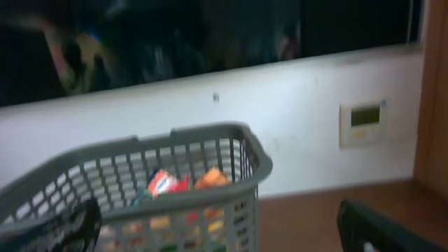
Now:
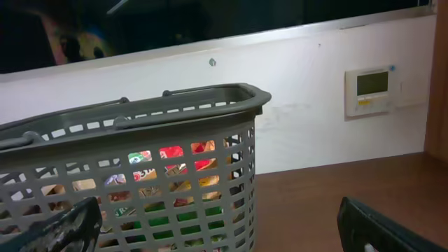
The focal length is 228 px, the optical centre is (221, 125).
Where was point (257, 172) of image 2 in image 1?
[257, 195]
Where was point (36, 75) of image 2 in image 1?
[48, 107]
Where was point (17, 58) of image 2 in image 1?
[30, 90]
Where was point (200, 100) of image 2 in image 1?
[205, 137]
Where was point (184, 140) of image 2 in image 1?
[199, 209]
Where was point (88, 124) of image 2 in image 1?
[101, 160]
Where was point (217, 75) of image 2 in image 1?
[220, 109]
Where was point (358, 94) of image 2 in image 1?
[352, 125]
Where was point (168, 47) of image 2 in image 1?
[173, 81]
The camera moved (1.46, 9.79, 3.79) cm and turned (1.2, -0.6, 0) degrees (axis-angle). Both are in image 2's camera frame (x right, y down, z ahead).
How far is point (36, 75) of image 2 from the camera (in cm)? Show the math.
In image 1: (48, 107)
Lens distortion: small
With the camera's turn undone = (48, 107) rotated by (-1.2, 0.6, 0) degrees = (52, 112)
Shift in y = 112 - 75 = 37 px
Pixels from centre = 112 - 125 = -13 px
Depth = (focal length · move down - pixels from centre · move ahead) / shift = (228 · 9.79 - (-13) · 3.79) / 37 = (2232.12 - (-49.27)) / 37 = 2281.39 / 37 = 61.7 cm
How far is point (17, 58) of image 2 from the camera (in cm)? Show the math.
In image 1: (30, 90)
Lens distortion: small
With the camera's turn undone = (30, 90) rotated by (-1.2, 0.6, 0) degrees = (35, 95)
Shift in y = 95 - 58 = 37 px
Pixels from centre = 95 - 125 = -30 px
Depth = (focal length · move down - pixels from centre · move ahead) / shift = (228 · 9.79 - (-30) · 3.79) / 37 = (2232.12 - (-113.7)) / 37 = 2345.82 / 37 = 63.4 cm
